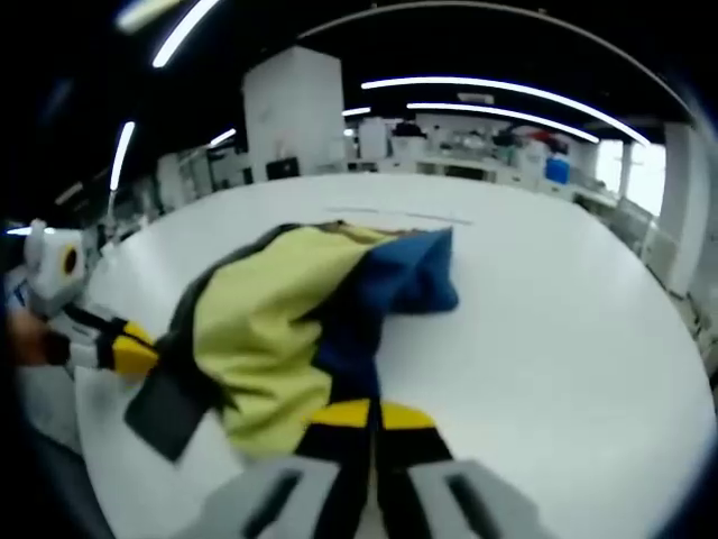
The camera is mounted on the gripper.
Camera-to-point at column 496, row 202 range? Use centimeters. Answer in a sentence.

That's 51.0 centimetres.

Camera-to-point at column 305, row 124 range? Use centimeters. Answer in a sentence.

That's 225.1 centimetres.

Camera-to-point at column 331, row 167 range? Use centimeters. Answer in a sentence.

That's 269.1 centimetres.

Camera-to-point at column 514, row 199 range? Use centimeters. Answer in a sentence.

That's 56.4 centimetres.

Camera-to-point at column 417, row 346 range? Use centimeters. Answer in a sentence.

That's 15.6 centimetres.

